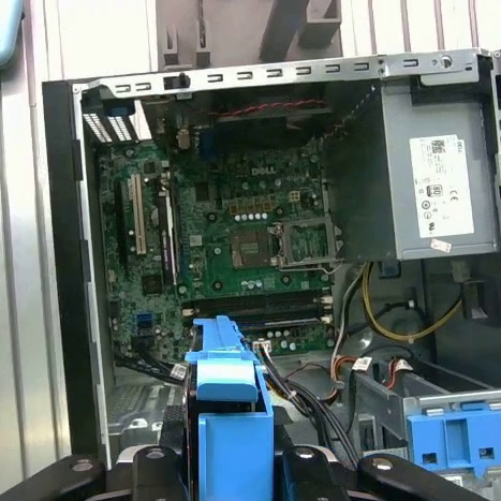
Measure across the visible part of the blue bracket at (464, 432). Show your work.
True size ≈ 4.4 cm
Edge pixels: (462, 405), (467, 467)
Apparent size = √((467 - 462)² + (467 - 405)²) = 62 px
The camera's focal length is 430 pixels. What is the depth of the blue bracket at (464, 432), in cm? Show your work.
Depth = focal length × true size / apparent size = 430 × 4.4 / 62 = 30.5 cm
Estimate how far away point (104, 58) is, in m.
0.491
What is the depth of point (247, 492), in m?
0.119
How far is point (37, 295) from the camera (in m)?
0.485
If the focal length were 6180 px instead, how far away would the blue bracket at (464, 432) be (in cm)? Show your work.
Depth = focal length × true size / apparent size = 6180 × 4.4 / 62 = 438.6 cm
